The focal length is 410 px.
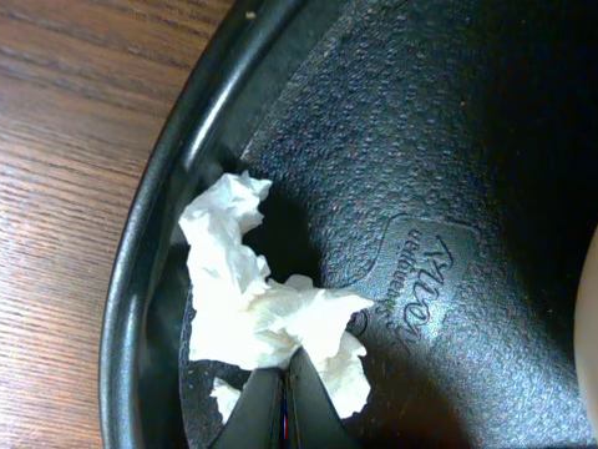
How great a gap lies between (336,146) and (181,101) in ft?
0.126

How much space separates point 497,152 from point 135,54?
9.0 centimetres

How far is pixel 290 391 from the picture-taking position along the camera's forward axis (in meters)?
0.072

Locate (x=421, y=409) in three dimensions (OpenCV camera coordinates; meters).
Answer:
(0.041, 0.062, 0.135)

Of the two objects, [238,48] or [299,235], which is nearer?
[238,48]

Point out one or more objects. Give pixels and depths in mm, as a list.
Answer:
- big round black tray [158,225]: 86 mm
- crumpled white napkin [262,299]: 98 mm

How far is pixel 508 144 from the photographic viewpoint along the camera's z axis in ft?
0.335

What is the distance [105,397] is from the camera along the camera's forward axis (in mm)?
98

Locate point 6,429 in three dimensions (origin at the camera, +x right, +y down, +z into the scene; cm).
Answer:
(-9.6, 6.7, 12.8)

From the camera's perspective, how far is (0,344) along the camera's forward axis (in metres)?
0.116

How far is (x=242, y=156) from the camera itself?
0.319ft

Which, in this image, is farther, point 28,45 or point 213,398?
point 213,398

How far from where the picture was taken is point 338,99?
9.4 cm

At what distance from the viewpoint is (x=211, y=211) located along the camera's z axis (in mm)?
93

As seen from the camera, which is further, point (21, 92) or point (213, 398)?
point (213, 398)

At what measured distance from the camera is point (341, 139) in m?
0.098

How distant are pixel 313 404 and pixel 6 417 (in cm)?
11.9

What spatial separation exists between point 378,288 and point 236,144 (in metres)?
0.056
